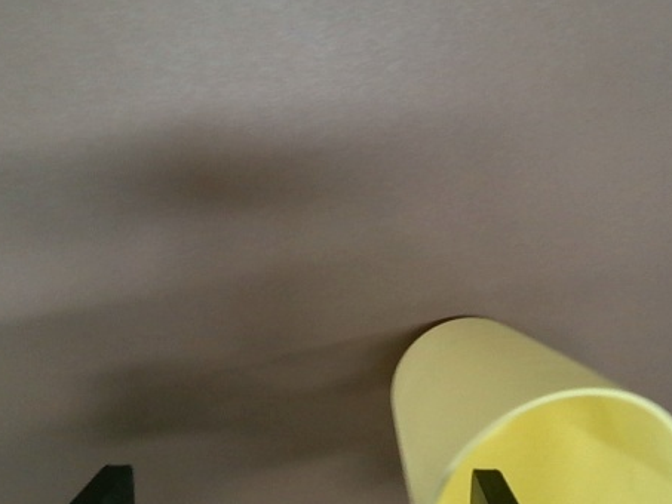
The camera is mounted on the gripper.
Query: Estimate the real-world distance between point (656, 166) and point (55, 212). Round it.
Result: 22cm
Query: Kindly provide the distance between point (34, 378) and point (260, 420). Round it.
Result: 8cm
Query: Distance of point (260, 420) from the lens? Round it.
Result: 22cm
